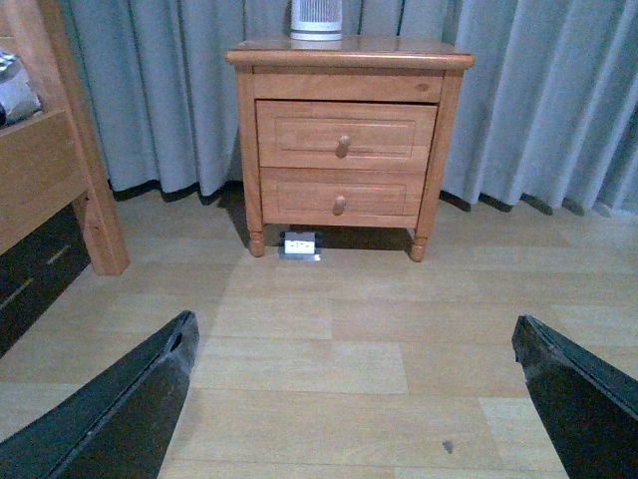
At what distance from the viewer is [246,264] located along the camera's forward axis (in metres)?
1.004

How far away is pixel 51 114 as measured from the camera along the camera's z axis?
0.702 meters

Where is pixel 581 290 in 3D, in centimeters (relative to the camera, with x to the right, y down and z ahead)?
(63.3, 11.0, 95.0)

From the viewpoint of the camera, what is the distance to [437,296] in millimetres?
922

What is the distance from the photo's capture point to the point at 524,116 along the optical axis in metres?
1.110

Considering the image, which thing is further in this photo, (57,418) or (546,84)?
(546,84)

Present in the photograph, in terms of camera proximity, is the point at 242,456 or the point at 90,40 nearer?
the point at 242,456

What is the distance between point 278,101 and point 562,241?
895 mm

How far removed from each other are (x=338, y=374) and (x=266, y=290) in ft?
0.948

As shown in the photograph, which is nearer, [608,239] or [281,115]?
[281,115]

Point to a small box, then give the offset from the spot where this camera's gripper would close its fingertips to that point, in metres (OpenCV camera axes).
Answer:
(300,244), offset (-0.056, -0.022, 0.936)

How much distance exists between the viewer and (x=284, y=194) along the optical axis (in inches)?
36.67

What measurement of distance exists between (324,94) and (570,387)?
0.794 meters

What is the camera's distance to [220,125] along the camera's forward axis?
1141 mm

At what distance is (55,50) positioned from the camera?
26.70 inches

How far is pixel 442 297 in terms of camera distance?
0.919m

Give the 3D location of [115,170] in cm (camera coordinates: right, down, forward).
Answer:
(-61.1, -22.5, 118.6)

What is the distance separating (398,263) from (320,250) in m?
0.207
